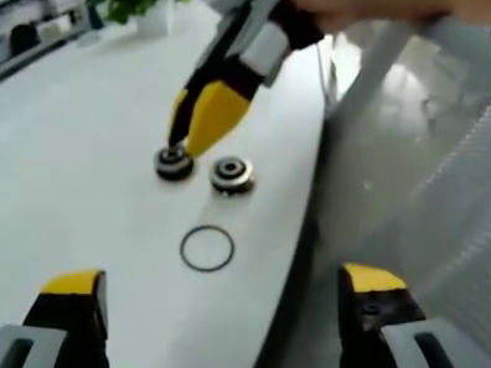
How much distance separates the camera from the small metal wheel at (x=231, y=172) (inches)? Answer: Approximately 9.7 inches.
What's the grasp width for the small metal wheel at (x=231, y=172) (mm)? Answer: About 38 millimetres across.
